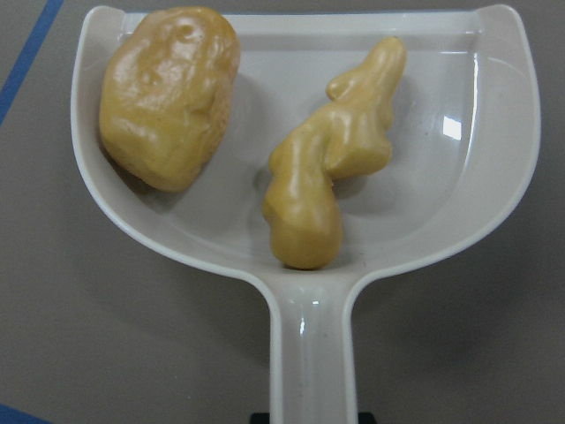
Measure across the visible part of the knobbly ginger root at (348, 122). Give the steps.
True size ≈ 13.0 cm
Edge pixels: (275, 255), (396, 38)
Size in the image = √((396 − 275)² + (255 − 38)²) = 248 px
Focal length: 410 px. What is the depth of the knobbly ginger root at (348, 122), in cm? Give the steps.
Distance = focal length × true size ÷ size in the image = 410 × 13.0 ÷ 248 = 21.5 cm
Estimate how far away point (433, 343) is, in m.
0.211
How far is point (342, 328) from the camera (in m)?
0.162
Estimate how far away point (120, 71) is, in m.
0.181
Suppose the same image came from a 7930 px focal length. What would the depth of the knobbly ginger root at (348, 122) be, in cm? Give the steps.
Distance = focal length × true size ÷ size in the image = 7930 × 13.0 ÷ 248 = 415.7 cm
